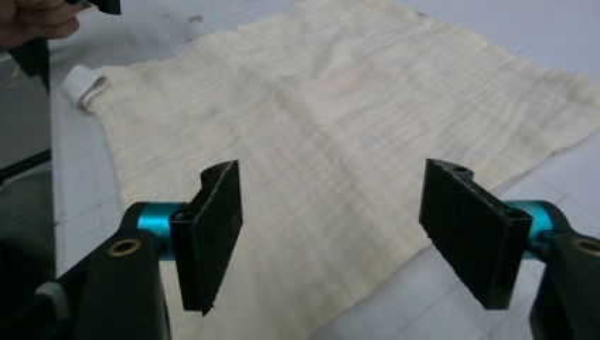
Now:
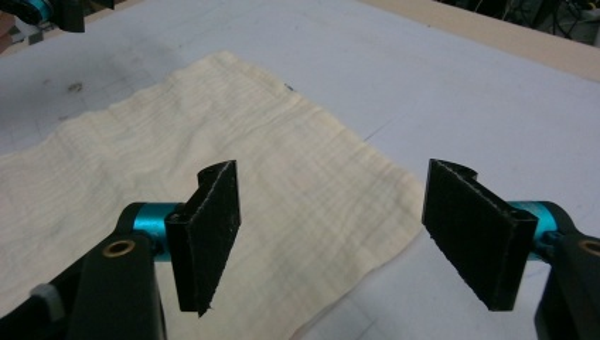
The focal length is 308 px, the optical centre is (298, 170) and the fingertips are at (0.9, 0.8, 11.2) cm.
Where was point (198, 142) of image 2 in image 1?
[337, 52]
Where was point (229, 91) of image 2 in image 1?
[355, 18]
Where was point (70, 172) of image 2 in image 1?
[210, 75]
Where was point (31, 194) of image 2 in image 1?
[180, 90]
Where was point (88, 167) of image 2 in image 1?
[229, 70]
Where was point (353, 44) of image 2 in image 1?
out of view
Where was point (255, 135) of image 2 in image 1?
[397, 46]
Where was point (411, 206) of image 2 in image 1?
[592, 99]
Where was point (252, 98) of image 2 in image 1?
[381, 23]
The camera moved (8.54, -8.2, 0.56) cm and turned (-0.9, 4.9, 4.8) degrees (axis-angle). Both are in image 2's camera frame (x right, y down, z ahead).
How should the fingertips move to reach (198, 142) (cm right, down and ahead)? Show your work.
Match in image 1: (337, 52)
Lens distortion: small
Without the rotation = (337, 52) rotated by (0.9, -4.9, -4.8) degrees = (300, 45)
Parallax in x = 300 - 198 = 102 px
Pixels from centre = 300 - 298 = 2 px
Depth = (focal length × move right - pixels from centre × move ahead) / parallax = (308 × 8.54 - 2 × 0.56) / 102 = (2630.32 - 1.12) / 102 = 2629.2 / 102 = 25.8 cm
Right of the camera = (x - centre x) × depth / focal length = (198 - 298) × 25.8 / 308 = -8.4 cm
Down from the camera = (y - centre y) × depth / focal length = (142 - 170) × 25.8 / 308 = -2.3 cm
From the fingertips = (right, down, depth) - fingertips = (-8.4, -2.3, 25.8) - (0.9, 0.8, 11.2) = (-9.3, -3.1, 14.6) cm
Is that point where the fingertips would close? no
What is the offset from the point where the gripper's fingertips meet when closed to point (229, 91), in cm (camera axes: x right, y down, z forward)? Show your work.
Match in image 1: (355, 18)
Lens distortion: small
Without the rotation = (355, 18) rotated by (0.9, -4.9, -4.8) degrees = (315, 10)
Parallax in x = 315 - 229 = 86 px
Pixels from centre = 315 - 298 = 17 px
Depth = (focal length × move right - pixels from centre × move ahead) / parallax = (308 × 8.54 - 17 × 0.56) / 86 = (2630.32 - 9.52) / 86 = 2620.8 / 86 = 30.5 cm
Right of the camera = (x - centre x) × depth / focal length = (229 - 298) × 30.5 / 308 = -6.8 cm
Down from the camera = (y - centre y) × depth / focal length = (91 - 170) × 30.5 / 308 = -7.8 cm
From the fingertips = (right, down, depth) - fingertips = (-6.8, -7.8, 30.5) - (0.9, 0.8, 11.2) = (-7.7, -8.6, 19.3) cm
Is that point where the fingertips would close? no
